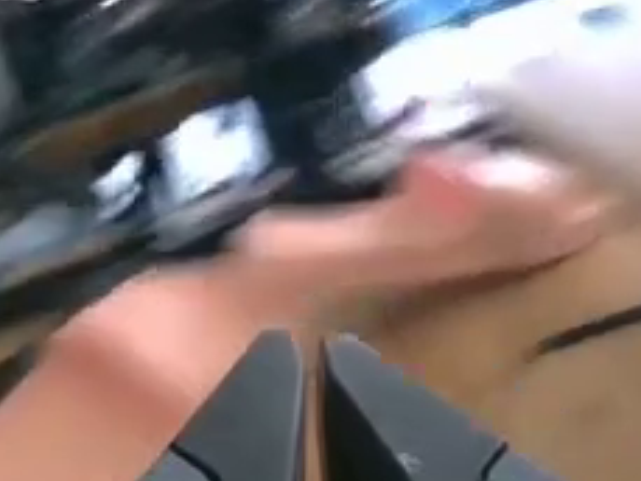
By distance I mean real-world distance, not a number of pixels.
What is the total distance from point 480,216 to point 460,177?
29 mm

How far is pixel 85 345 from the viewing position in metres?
0.48

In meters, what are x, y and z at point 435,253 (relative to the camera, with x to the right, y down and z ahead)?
(0.067, 0.007, 0.552)

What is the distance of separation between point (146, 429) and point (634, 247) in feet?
0.98

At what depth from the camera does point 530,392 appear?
17.70 inches

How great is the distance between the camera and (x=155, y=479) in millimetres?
68

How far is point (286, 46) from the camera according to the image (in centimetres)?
59.0

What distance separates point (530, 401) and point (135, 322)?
208mm

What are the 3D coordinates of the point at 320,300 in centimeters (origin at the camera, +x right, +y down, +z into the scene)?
(-0.1, 3.5, 53.9)

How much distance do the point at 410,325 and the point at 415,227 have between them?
59mm

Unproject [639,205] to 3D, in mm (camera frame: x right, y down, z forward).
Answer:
(201, -23, 598)

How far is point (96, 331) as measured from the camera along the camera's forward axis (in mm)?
484

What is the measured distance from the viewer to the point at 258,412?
3.21 inches

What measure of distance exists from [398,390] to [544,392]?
37.3cm

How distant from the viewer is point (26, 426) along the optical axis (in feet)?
1.49

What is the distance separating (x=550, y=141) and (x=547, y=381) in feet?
1.15

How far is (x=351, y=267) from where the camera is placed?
541mm

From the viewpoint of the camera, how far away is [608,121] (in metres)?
0.76
